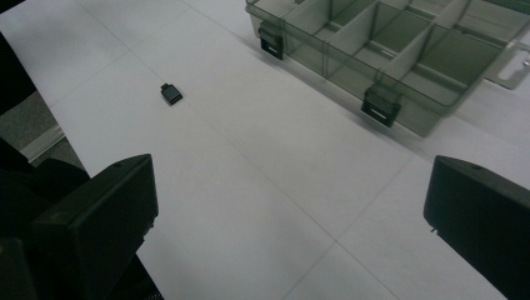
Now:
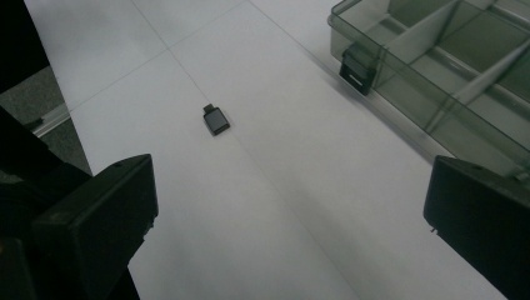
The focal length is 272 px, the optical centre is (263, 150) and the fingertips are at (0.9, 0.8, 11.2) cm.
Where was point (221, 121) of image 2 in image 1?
[175, 94]
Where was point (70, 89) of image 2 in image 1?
[48, 91]
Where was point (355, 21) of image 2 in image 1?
[266, 7]
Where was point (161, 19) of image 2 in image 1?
[122, 29]
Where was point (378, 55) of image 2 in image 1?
[279, 26]
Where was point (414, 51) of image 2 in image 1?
[313, 24]
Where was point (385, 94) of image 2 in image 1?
[296, 57]
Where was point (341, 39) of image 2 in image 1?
[256, 20]
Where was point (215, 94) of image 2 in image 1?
[169, 76]
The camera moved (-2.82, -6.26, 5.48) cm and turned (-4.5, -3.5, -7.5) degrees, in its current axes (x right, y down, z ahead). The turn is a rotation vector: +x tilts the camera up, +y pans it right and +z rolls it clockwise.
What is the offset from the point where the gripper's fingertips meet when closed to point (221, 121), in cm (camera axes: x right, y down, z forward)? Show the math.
Same point in image 1: (175, 94)
Lens distortion: small
Corrected for the turn = (175, 94) rotated by (4.5, 3.5, 7.5) degrees = (201, 62)
Disparity in y = 62 - 121 = -59 px
Pixels from centre = 62 - 150 = -88 px
Depth = (focal length × move down - pixels from centre × move ahead) / disparity = (272 × (-6.26) - (-88) × 5.48) / (-59) = (-1702.72 - (-482.24)) / (-59) = -1220.48 / (-59) = 20.7 cm
Right of the camera = (x - centre x) × depth / focal length = (221 - 263) × 20.7 / 272 = -3.2 cm
Down from the camera = (y - centre y) × depth / focal length = (121 - 150) × 20.7 / 272 = -2.2 cm
Offset = (right, down, depth) - fingertips = (-3.2, -2.2, 20.7) - (0.9, 0.8, 11.2) = (-4.1, -3.0, 9.5) cm
Would the fingertips close on that exact spot? no
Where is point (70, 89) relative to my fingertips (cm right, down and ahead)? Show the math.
Same point in image 1: (48, 91)
Lens distortion: small
Corrected for the turn = (48, 91) rotated by (4.5, 3.5, 7.5) degrees = (80, 45)
Disparity in y = 45 - 89 = -44 px
Pixels from centre = 45 - 150 = -105 px
Depth = (focal length × move down - pixels from centre × move ahead) / disparity = (272 × (-6.26) - (-105) × 5.48) / (-44) = (-1702.72 - (-575.4)) / (-44) = -1127.32 / (-44) = 25.6 cm
Right of the camera ≈ -18.4 cm
Down from the camera ≈ -5.8 cm
Offset = (right, down, depth) - fingertips = (-18.4, -5.8, 25.6) - (0.9, 0.8, 11.2) = (-19.3, -6.6, 14.4) cm
Would the fingertips close on that exact spot? no
